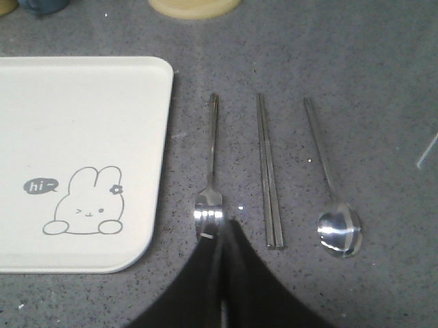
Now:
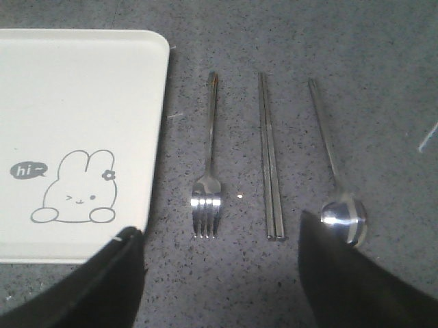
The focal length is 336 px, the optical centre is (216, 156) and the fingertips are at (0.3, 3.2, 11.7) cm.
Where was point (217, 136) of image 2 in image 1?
[218, 152]
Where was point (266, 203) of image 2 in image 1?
[265, 214]
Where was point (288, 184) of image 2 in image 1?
[286, 195]
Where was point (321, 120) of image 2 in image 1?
[316, 136]
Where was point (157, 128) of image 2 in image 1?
[161, 146]
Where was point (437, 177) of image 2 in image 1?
[428, 187]
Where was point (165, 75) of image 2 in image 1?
[169, 97]
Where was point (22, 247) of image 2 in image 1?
[34, 257]
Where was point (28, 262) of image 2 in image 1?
[40, 272]
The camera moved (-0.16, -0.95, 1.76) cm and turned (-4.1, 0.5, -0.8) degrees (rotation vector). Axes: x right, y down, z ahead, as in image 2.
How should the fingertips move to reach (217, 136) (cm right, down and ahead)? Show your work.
In image 1: (218, 152)
Lens distortion: small
With the camera's turn undone = (218, 152) rotated by (4.1, -0.5, 0.8) degrees = (215, 128)
Disparity in y = 128 - 136 = -8 px, too small to triangulate
Depth by eye ≈ 32.0 cm
Right of the camera = (x - centre x) · depth / focal length = (217 - 216) · 32.0 / 336 = 0.1 cm
Down from the camera = (y - centre y) · depth / focal length = (136 - 156) · 32.0 / 336 = -1.9 cm
From the fingertips = (right, down, depth) - fingertips = (0.1, -1.9, 32.0) - (0.3, 3.2, 11.7) = (-0.2, -5.1, 20.3) cm
Between the fingers? no
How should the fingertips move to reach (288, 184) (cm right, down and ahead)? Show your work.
In image 1: (286, 195)
Lens distortion: small
With the camera's turn undone = (286, 195) rotated by (4.1, -0.5, 0.8) degrees = (282, 172)
Disparity in y = 172 - 184 = -12 px
Pixels from centre = 172 - 156 = 16 px
Depth = (focal length · move down - pixels from centre · move ahead) / disparity = (336 · (-0.95) - 16 · 1.76) / (-12) = (-319.2 - 28.16) / (-12) = -347.36 / (-12) = 28.9 cm
Right of the camera = (x - centre x) · depth / focal length = (288 - 216) · 28.9 / 336 = 6.2 cm
Down from the camera = (y - centre y) · depth / focal length = (184 - 156) · 28.9 / 336 = 2.4 cm
From the fingertips = (right, down, depth) - fingertips = (6.2, 2.4, 28.9) - (0.3, 3.2, 11.7) = (5.9, -0.8, 17.2) cm
Between the fingers? no
